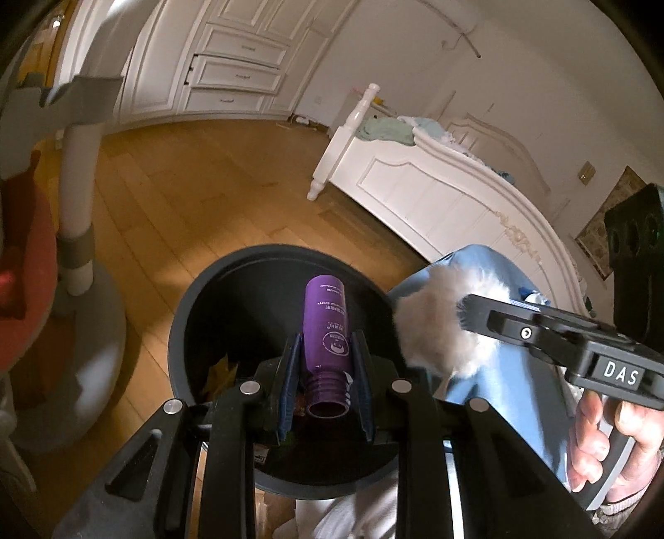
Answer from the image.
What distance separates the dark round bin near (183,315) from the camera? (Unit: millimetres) Estimated at 186 millimetres.
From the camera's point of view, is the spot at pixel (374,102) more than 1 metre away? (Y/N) Y.
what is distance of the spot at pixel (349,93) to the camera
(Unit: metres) Around 2.21 metres.
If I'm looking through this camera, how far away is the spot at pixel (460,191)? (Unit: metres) The depth is 0.97 metres.
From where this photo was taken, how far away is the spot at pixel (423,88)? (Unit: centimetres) Roughly 222 centimetres.
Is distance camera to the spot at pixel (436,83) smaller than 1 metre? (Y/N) N.
